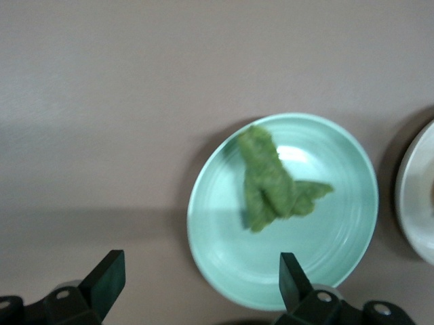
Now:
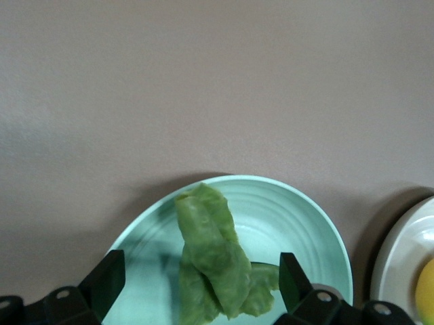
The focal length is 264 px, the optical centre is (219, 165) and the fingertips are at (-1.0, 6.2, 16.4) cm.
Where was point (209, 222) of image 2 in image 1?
[261, 151]
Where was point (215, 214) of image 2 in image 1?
[264, 146]
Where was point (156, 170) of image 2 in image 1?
[216, 121]
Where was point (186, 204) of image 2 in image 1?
[244, 139]
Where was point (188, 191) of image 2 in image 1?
[243, 131]
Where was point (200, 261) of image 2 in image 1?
[258, 179]
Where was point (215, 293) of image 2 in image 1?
[271, 202]
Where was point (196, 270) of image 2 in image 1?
[256, 186]
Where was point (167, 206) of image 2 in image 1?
[230, 144]
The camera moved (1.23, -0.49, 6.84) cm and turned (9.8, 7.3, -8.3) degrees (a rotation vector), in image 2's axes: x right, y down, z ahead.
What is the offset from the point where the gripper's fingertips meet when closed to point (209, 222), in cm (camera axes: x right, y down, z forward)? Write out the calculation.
Match in image 1: (261, 151)
Lens distortion: small
Without the rotation = (261, 151) rotated by (-9.8, -7.3, 8.3) degrees = (226, 200)
Disparity in y = 200 - 222 = -22 px
Pixels from centre = 200 - 165 = 35 px
Depth = (focal length * move down - pixels from centre * move ahead) / disparity = (264 * (-0.49) - 35 * 6.84) / (-22) = (-129.36 - 239.4) / (-22) = -368.76 / (-22) = 16.8 cm
Right of the camera = (x - centre x) * depth / focal length = (209 - 219) * 16.8 / 264 = -0.6 cm
Down from the camera = (y - centre y) * depth / focal length = (222 - 165) * 16.8 / 264 = 3.6 cm
Offset = (right, down, depth) - fingertips = (-0.6, 3.6, 16.8) - (-1.0, 6.2, 16.4) = (0.4, -2.6, 0.4) cm
Is that point where the fingertips would close? no
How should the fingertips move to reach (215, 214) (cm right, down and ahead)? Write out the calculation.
Match in image 1: (264, 146)
Lens distortion: small
Without the rotation = (264, 146) rotated by (-9.8, -7.3, 8.3) degrees = (229, 195)
Disparity in y = 195 - 214 = -19 px
Pixels from centre = 195 - 165 = 30 px
Depth = (focal length * move down - pixels from centre * move ahead) / disparity = (264 * (-0.49) - 30 * 6.84) / (-19) = (-129.36 - 205.2) / (-19) = -334.56 / (-19) = 17.6 cm
Right of the camera = (x - centre x) * depth / focal length = (215 - 219) * 17.6 / 264 = -0.3 cm
Down from the camera = (y - centre y) * depth / focal length = (214 - 165) * 17.6 / 264 = 3.3 cm
Offset = (right, down, depth) - fingertips = (-0.3, 3.3, 17.6) - (-1.0, 6.2, 16.4) = (0.7, -2.9, 1.2) cm
Is that point where the fingertips would close? no
